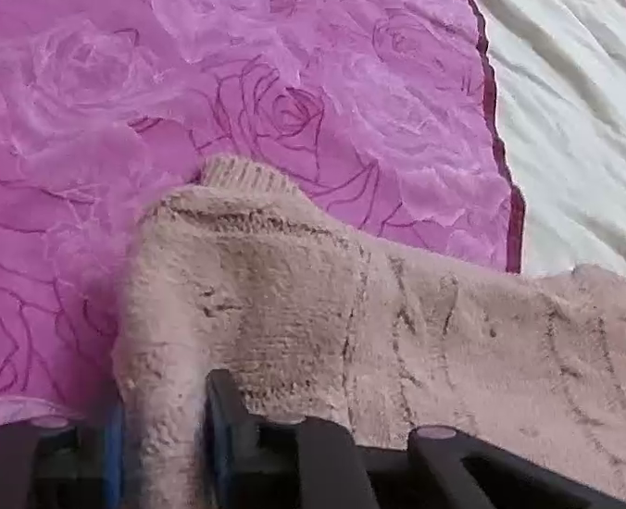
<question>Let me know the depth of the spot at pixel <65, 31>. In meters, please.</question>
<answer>about 0.267 m</answer>
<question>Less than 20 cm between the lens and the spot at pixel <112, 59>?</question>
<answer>no</answer>
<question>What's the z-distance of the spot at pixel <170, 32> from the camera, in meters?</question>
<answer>about 0.293 m</answer>
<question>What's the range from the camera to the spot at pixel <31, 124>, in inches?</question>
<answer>about 8.9 in</answer>
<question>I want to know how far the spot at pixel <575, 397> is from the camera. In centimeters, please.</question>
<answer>about 20.8 cm</answer>
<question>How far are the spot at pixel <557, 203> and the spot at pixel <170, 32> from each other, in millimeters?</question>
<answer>about 231 mm</answer>
